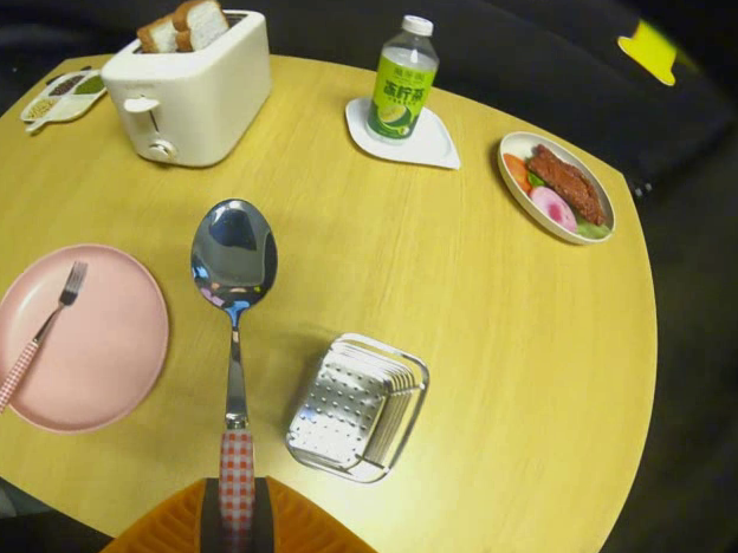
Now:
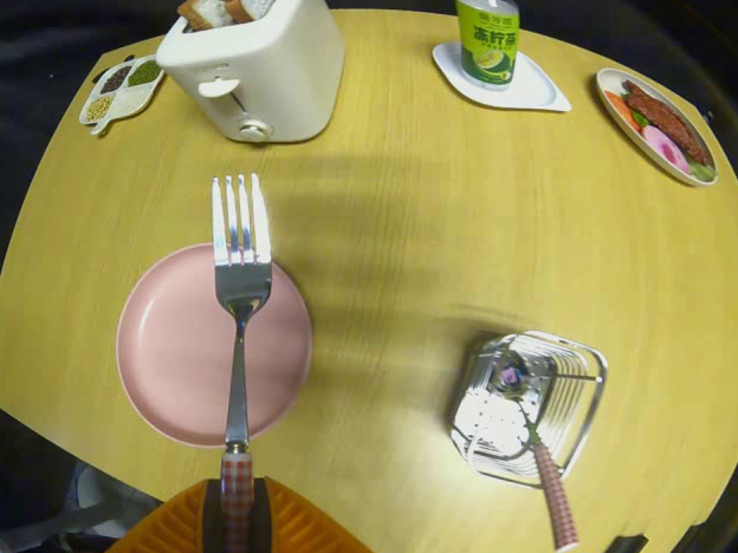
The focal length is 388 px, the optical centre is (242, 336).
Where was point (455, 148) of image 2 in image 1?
[335, 191]
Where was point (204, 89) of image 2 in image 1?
[128, 104]
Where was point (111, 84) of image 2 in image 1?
[61, 89]
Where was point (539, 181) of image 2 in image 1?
[408, 227]
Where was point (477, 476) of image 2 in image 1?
[310, 483]
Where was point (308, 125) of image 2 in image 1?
[208, 153]
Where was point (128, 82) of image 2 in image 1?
[75, 90]
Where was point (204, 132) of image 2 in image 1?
[122, 147]
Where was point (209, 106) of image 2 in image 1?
[130, 122]
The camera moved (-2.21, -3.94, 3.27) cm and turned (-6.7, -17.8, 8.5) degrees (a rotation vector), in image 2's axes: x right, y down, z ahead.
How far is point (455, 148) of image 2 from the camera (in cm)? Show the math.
Match in image 1: (335, 191)
Lens distortion: too large to triangulate
Depth by eye: about 29.3 cm
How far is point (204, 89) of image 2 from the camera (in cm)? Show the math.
Match in image 1: (128, 104)
Lens distortion: too large to triangulate
Depth by eye: about 26.3 cm
